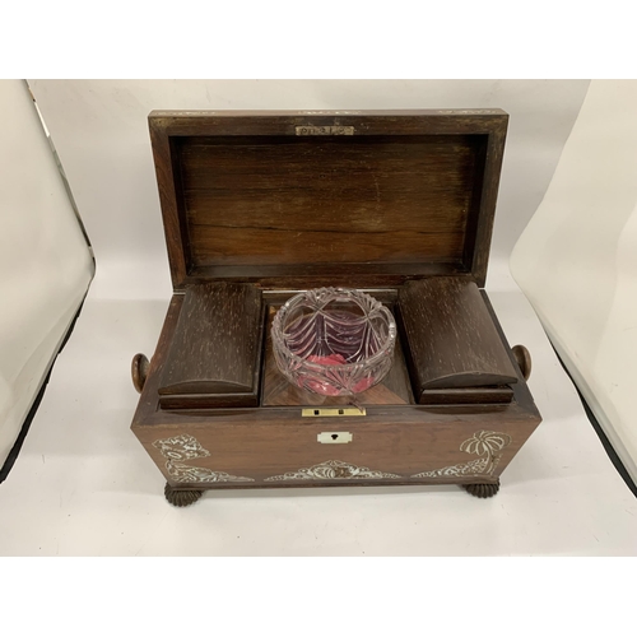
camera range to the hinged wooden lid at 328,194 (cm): 82.2
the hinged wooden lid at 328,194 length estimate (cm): 31.2
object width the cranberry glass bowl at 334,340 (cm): 11.4
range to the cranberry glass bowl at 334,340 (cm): 82.4
